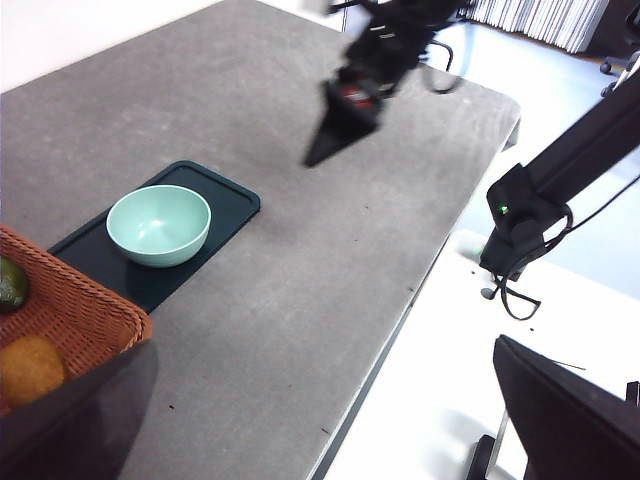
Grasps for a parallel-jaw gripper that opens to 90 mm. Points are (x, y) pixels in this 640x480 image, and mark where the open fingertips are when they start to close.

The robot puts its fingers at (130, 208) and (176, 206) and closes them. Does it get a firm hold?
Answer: No

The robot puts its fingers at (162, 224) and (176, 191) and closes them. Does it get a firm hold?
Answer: Yes

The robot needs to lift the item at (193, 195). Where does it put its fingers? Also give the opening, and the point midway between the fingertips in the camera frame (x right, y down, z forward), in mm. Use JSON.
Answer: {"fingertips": [[177, 243], [186, 278]], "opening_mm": 58, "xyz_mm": [-182, 25, 568]}

